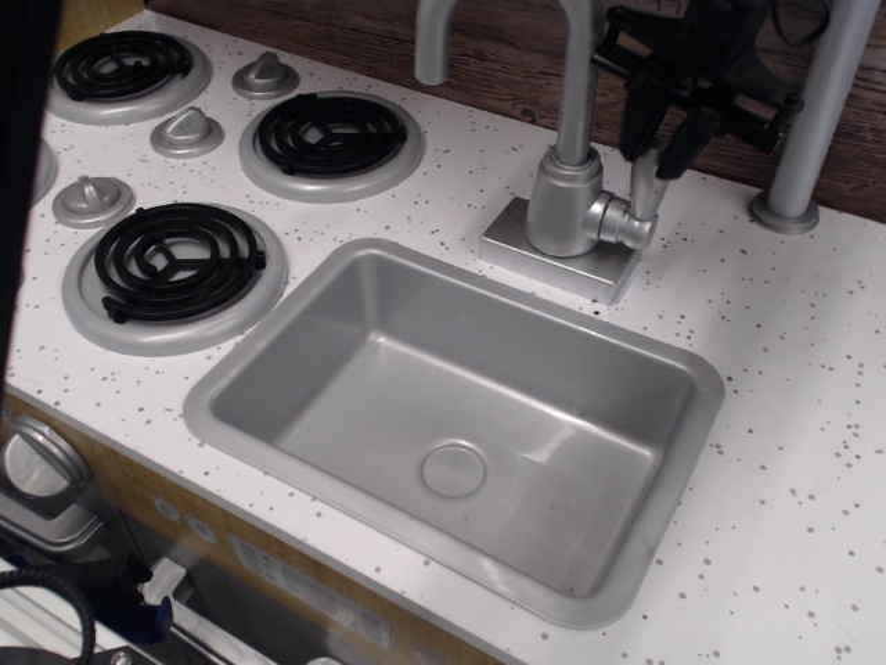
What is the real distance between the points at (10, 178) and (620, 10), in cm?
34.3
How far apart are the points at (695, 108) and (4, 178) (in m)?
0.349
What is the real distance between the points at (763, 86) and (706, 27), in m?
0.041
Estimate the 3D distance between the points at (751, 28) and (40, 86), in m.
0.331
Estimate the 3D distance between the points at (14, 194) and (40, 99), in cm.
1.7
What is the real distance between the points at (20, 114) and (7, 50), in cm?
1.0
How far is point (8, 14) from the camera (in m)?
0.125
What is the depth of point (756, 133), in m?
0.404
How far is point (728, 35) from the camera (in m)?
0.374
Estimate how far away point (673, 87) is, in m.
0.413
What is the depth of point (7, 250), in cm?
14.4
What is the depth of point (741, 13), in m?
0.365
